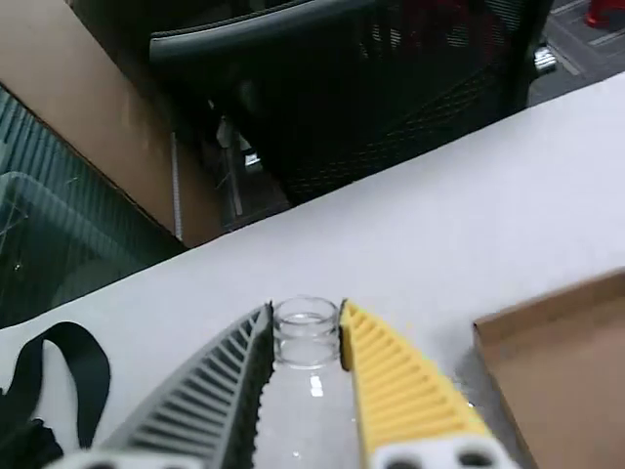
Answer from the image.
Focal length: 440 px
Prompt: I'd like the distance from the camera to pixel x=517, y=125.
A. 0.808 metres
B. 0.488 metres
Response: B

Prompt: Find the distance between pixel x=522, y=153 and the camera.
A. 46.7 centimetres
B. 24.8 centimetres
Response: A

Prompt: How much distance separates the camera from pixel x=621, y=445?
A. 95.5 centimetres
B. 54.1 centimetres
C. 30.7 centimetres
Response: C

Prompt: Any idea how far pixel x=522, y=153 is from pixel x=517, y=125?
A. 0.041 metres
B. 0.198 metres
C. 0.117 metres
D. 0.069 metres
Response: A

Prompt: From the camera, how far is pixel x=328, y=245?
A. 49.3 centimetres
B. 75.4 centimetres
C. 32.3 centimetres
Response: A

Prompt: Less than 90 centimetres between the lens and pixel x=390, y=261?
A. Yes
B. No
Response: A

